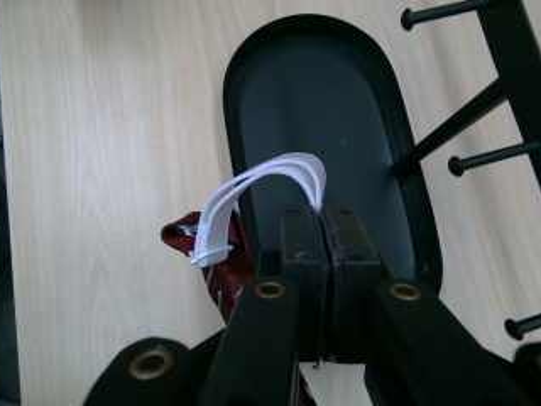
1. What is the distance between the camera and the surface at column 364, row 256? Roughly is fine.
8 cm
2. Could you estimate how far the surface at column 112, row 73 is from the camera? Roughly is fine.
34 cm
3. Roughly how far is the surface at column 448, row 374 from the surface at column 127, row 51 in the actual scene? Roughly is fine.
38 cm
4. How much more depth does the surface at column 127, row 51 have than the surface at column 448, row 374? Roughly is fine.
30 cm
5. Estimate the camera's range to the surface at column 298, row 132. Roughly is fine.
33 cm
